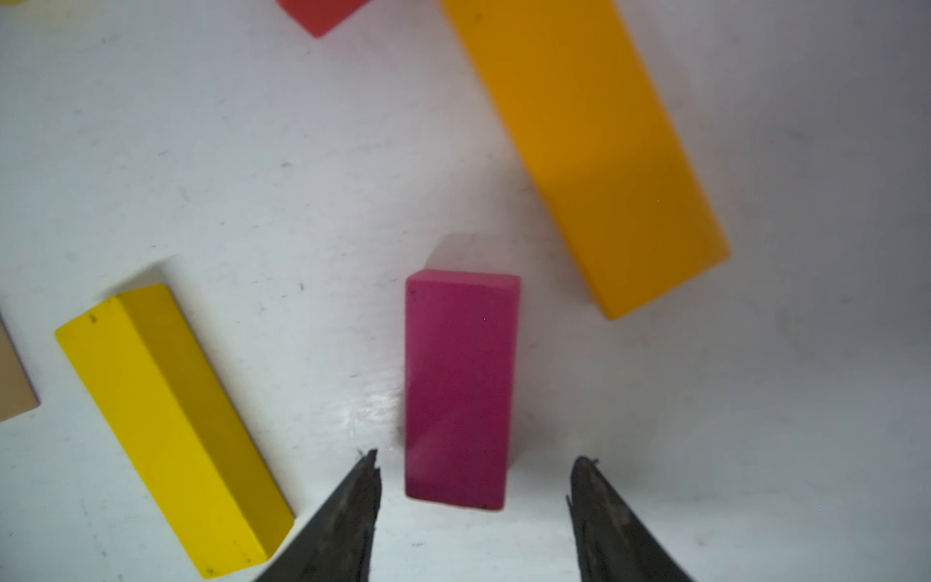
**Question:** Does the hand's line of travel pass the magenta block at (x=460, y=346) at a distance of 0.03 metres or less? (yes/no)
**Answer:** No

